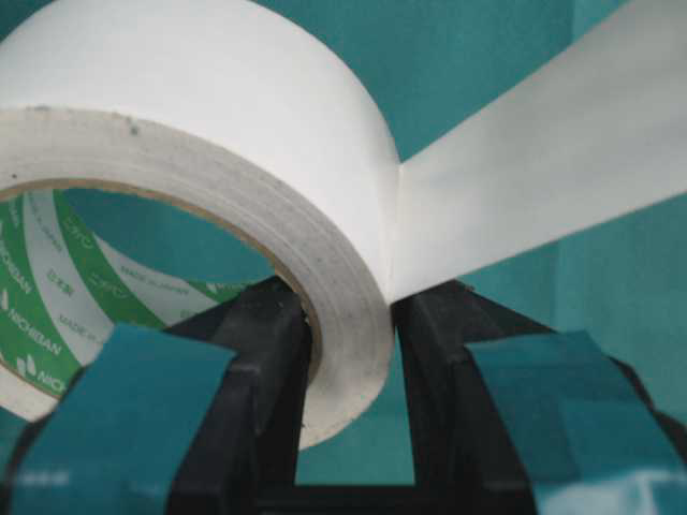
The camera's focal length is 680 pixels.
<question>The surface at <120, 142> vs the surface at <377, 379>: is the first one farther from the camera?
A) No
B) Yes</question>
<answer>A</answer>
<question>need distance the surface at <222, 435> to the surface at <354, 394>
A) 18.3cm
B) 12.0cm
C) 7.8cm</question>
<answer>C</answer>
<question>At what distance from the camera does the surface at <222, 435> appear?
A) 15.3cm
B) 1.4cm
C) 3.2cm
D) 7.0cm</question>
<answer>D</answer>
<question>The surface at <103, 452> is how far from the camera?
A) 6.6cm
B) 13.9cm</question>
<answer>A</answer>
